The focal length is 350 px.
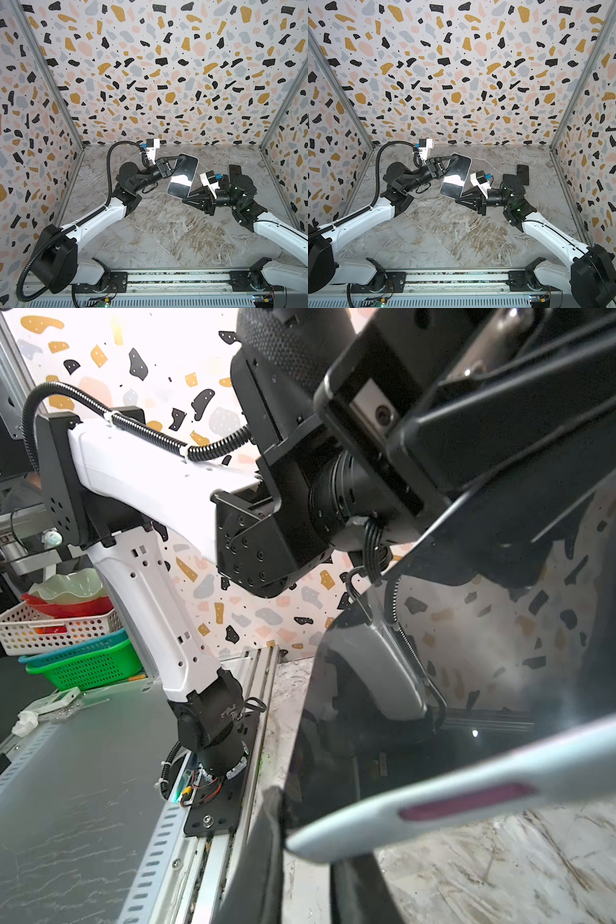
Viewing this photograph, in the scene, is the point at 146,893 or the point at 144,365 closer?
the point at 146,893

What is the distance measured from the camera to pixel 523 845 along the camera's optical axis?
13.54 inches

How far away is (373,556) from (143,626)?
0.321m

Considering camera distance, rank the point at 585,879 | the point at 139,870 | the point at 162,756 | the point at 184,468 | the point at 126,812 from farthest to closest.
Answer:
the point at 162,756 → the point at 126,812 → the point at 139,870 → the point at 585,879 → the point at 184,468

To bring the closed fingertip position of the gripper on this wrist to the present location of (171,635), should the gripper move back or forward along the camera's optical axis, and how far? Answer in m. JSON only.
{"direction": "forward", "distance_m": 0.308}

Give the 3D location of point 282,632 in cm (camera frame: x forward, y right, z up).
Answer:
(78.6, -5.8, -3.3)

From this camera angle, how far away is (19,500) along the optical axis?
725 millimetres

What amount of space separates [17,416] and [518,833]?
1046 millimetres

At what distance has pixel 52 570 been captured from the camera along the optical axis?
77.5 centimetres

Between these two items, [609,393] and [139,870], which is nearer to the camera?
[609,393]

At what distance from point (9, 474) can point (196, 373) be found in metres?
0.444

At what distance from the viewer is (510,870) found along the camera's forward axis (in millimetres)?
329

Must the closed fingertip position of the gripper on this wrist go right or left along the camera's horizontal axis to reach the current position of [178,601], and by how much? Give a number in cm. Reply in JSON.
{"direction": "left", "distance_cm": 15.6}

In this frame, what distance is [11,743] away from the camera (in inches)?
27.95

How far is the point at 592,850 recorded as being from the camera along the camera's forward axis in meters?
0.328

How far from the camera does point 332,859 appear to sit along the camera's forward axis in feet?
0.230

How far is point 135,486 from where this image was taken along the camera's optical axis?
274 mm

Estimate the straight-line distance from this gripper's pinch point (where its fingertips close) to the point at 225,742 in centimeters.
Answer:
41.4

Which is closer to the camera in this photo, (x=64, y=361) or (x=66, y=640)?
(x=64, y=361)

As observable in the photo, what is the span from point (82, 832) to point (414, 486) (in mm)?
597

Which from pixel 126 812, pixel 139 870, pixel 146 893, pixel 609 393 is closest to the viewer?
pixel 609 393

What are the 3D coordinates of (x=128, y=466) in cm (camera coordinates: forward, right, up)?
(27.0, -14.0, 11.0)

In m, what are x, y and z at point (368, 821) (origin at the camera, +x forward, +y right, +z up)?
(0.064, 0.011, -0.036)

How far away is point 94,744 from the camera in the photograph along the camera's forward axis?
641mm

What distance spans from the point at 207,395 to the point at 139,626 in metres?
0.431

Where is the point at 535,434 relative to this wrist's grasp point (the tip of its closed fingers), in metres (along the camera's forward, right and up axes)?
(-0.021, 0.049, 0.086)

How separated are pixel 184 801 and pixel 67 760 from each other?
30.2 cm
